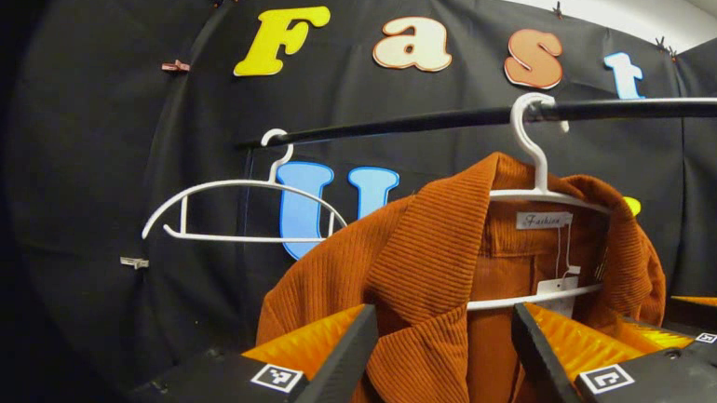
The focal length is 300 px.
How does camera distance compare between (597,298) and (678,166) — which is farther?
(678,166)

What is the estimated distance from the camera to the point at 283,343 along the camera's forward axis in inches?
4.58

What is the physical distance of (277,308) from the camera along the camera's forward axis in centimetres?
19.9

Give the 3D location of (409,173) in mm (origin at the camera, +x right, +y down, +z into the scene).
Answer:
(123, -77, 713)

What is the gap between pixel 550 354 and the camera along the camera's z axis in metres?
0.082

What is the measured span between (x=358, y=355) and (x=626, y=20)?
1993 millimetres

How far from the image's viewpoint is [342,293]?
191 mm

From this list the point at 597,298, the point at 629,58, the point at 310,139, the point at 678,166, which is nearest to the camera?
the point at 597,298

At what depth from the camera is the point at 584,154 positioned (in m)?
0.631

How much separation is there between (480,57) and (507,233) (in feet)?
2.478

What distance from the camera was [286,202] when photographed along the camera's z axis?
2.510ft

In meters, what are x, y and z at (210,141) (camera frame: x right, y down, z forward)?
(-0.464, -0.182, 0.822)

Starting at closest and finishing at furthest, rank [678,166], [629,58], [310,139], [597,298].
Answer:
[597,298] → [310,139] → [678,166] → [629,58]

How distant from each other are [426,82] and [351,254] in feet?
2.270

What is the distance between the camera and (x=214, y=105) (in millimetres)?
832

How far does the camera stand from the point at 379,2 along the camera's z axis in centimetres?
78.4

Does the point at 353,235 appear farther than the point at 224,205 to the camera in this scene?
No

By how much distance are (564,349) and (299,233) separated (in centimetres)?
70.8

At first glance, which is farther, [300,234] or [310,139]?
[300,234]

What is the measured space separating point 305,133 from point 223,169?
21.13 inches

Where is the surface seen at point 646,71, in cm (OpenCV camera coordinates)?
(99.5, -52.0, 58.3)

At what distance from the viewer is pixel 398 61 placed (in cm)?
74.6

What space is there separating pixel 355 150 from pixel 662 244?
3.231ft
